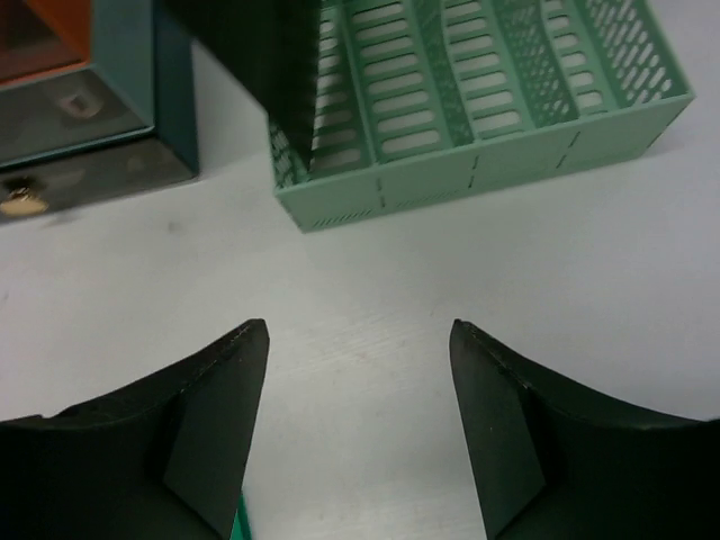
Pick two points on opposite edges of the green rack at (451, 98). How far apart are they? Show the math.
True size ~ 31.9 cm
Opposite edges: (270, 126), (664, 37)
Apparent size = sqrt((664 - 270)**2 + (126 - 37)**2) = 404 px
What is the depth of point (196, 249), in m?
0.44
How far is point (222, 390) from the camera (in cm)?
10.2
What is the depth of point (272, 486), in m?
0.37
